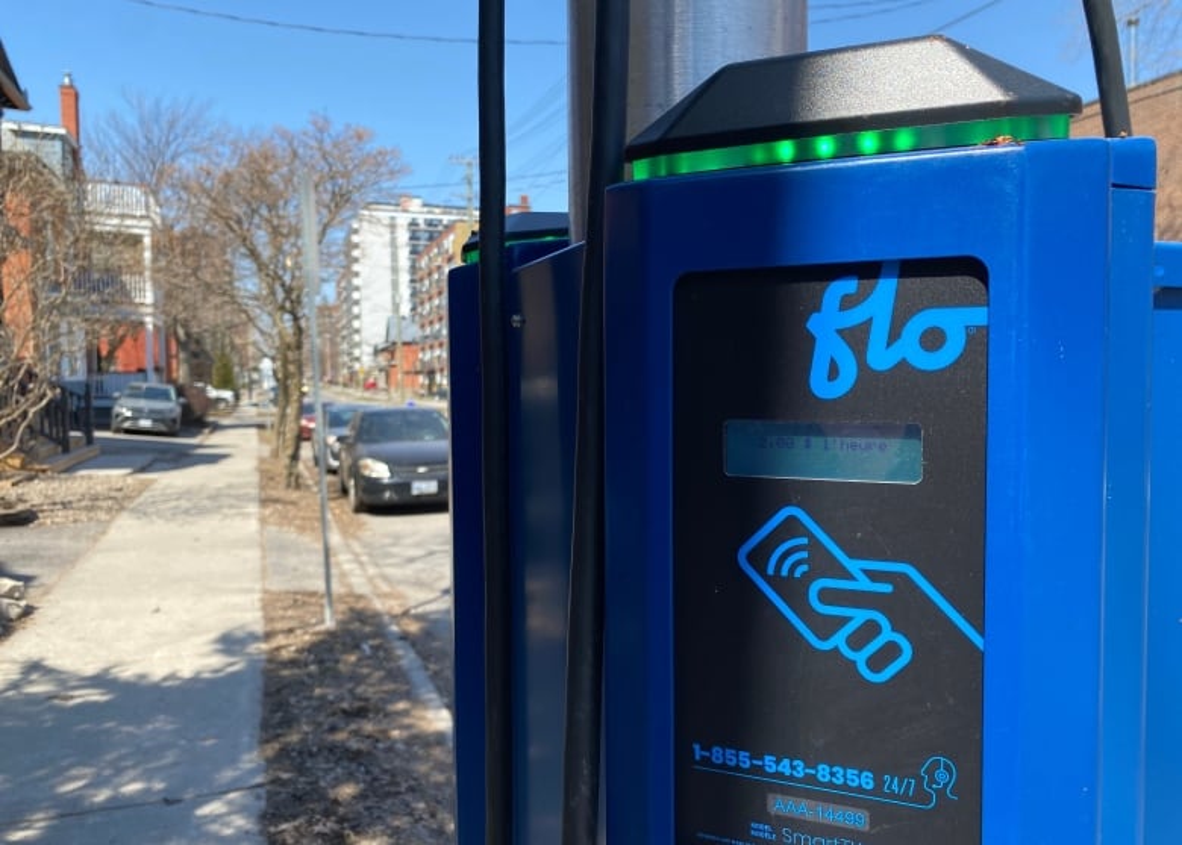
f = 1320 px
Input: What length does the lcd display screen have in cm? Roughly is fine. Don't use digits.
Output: ten centimetres
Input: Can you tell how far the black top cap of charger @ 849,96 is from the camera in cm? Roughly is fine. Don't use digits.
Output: sixty-five centimetres
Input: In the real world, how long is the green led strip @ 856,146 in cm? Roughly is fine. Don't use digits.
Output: twenty-two centimetres
